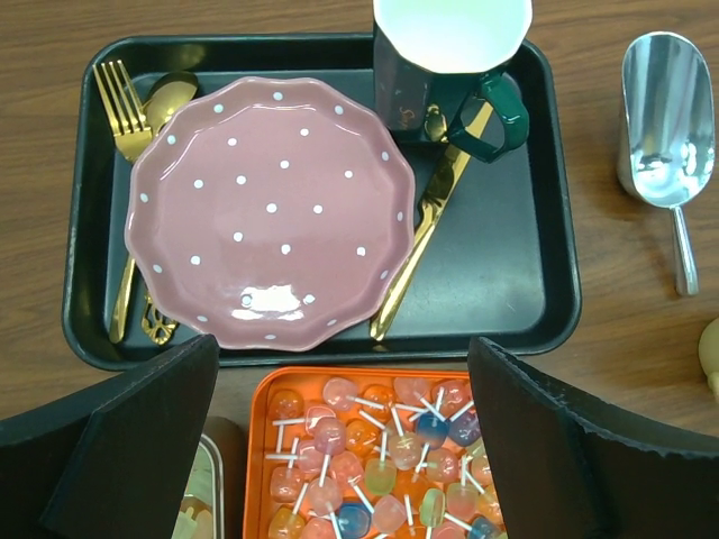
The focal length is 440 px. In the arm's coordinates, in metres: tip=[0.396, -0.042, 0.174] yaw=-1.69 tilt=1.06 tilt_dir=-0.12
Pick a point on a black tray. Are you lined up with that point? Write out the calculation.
Black tray: pixel (498, 274)
Spot straight below the gripper: (349, 357)
Gap right in the picture ≈ 0.107 m
Gap up in the picture ≈ 0.059 m
Picture right, in the arm's axes = (cos(yaw), sin(yaw)) = (cos(-1.69), sin(-1.69)) = (-0.119, -0.993)
Picture up, in the arm's axes = (-sin(yaw), cos(yaw)) = (0.993, -0.119)
Move = gap right × picture right + gap up × picture up = 0.107 × (-0.119, -0.993) + 0.059 × (0.993, -0.119) = (0.046, -0.113) m
Goal = tip + move = (0.396, -0.042) + (0.046, -0.113) = (0.442, -0.155) m
Length of the move = √(0.046² + (-0.113)²) = 0.122 m
Lined up (within 0.02 m)? 0.122 ≥ 0.02, so no
